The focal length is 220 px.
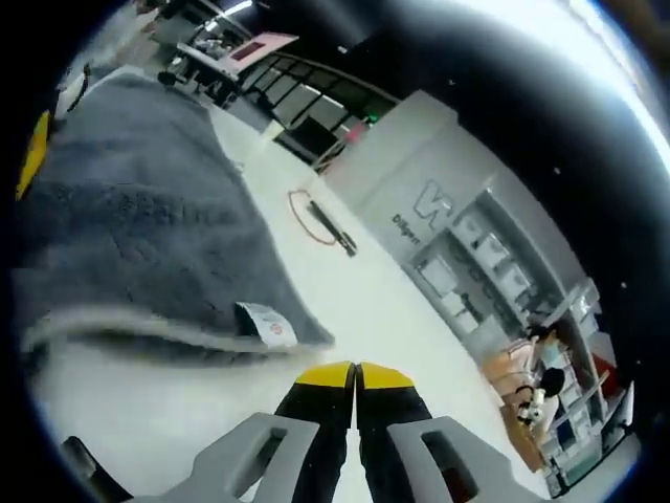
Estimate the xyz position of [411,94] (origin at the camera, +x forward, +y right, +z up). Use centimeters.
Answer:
(218.6, 82.5, 215.9)

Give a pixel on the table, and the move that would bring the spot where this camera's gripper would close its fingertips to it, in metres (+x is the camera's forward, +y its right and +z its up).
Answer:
(345, 304), offset (0.183, -0.014, -0.005)

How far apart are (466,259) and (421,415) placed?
2.47 meters

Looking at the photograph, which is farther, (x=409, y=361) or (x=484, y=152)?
(x=484, y=152)

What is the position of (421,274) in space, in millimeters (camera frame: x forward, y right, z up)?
(2147, 737, -124)

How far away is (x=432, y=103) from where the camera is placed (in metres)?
2.14

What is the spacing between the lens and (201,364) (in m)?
0.10

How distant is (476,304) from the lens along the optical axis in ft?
7.19

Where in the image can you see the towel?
(115, 219)

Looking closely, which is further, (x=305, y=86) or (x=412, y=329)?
(x=305, y=86)

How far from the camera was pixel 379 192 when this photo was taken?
96.21 inches

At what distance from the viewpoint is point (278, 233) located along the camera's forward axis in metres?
0.30

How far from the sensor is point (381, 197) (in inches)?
96.27

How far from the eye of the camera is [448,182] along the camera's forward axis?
7.259 ft

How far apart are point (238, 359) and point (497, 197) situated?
2.17 meters

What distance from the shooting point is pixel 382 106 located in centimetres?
278.1

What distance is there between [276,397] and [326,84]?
4.36m

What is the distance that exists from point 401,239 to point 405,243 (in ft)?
0.22

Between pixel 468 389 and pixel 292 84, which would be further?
pixel 292 84

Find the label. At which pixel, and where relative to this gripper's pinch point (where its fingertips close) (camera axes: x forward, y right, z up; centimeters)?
(267, 325), offset (1.2, -6.6, 1.2)
